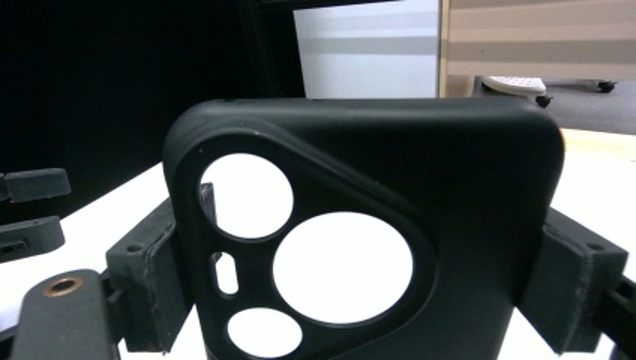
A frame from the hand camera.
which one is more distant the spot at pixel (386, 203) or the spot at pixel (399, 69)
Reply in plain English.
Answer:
Measured from the camera, the farther of the spot at pixel (386, 203) and the spot at pixel (399, 69) is the spot at pixel (399, 69).
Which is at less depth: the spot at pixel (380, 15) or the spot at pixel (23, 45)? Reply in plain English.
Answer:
Between the spot at pixel (380, 15) and the spot at pixel (23, 45), the one that comes first in depth is the spot at pixel (23, 45).
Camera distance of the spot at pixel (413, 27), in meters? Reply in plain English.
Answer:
Seen from the camera, the spot at pixel (413, 27) lies at a depth of 1.4 meters.
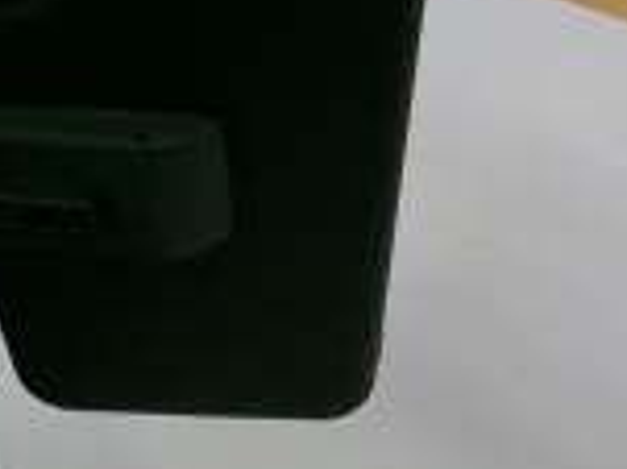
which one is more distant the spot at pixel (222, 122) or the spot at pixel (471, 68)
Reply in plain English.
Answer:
Measured from the camera, the farther of the spot at pixel (222, 122) and the spot at pixel (471, 68) is the spot at pixel (471, 68).
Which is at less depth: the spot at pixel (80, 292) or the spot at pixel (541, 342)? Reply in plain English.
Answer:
Between the spot at pixel (80, 292) and the spot at pixel (541, 342), the one that comes first in depth is the spot at pixel (80, 292).
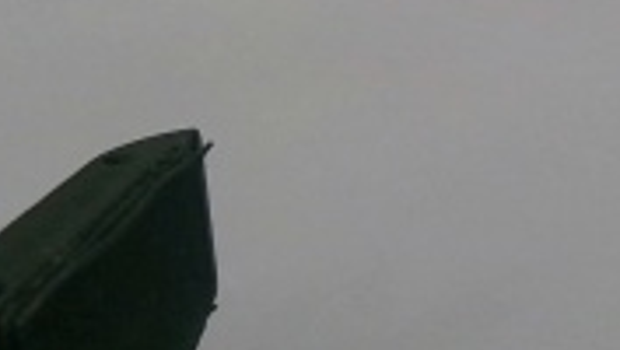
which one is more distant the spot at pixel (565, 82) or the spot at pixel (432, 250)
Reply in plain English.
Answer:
Measured from the camera, the farther of the spot at pixel (565, 82) and the spot at pixel (432, 250) is the spot at pixel (565, 82).
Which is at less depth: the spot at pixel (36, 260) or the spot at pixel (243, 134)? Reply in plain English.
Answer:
Between the spot at pixel (36, 260) and the spot at pixel (243, 134), the one that comes first in depth is the spot at pixel (36, 260).
